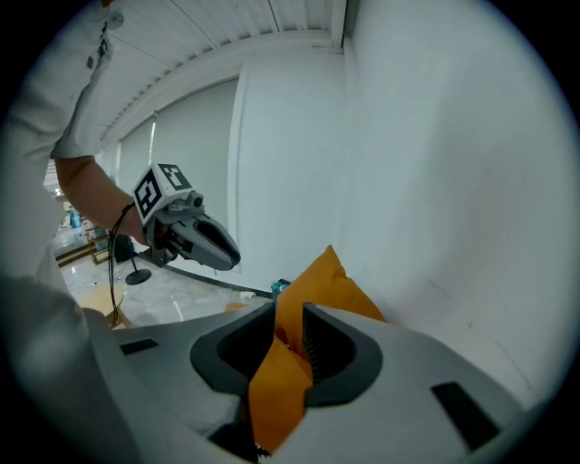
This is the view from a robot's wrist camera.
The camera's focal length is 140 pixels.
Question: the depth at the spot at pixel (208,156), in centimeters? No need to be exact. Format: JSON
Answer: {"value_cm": 135}

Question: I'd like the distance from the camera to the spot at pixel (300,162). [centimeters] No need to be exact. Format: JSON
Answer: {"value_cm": 109}

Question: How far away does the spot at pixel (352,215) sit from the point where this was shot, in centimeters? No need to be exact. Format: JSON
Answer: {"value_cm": 90}

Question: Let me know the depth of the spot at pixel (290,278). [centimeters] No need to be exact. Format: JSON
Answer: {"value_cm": 133}

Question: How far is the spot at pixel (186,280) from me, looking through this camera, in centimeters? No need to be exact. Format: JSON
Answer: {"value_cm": 147}

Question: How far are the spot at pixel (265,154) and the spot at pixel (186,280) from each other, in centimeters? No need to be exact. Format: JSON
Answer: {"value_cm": 175}

